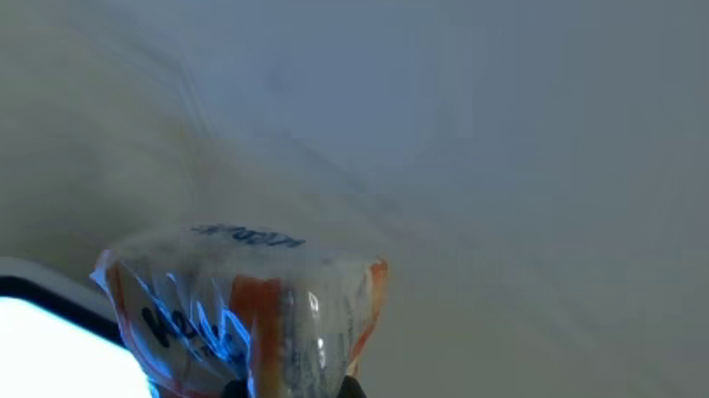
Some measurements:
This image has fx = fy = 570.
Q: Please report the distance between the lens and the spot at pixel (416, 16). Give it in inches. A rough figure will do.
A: around 7 in
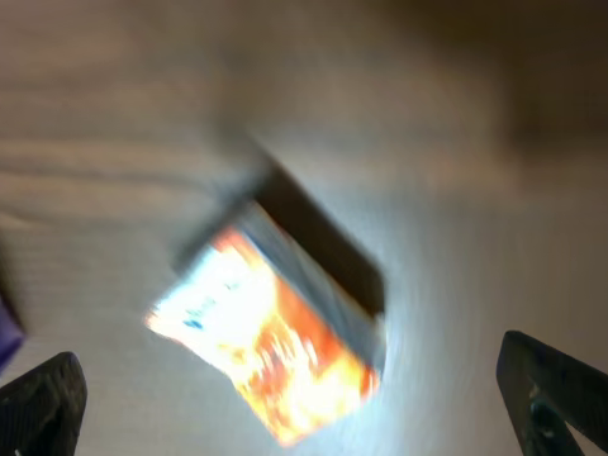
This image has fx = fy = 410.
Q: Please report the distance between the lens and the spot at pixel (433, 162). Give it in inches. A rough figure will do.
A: around 5 in
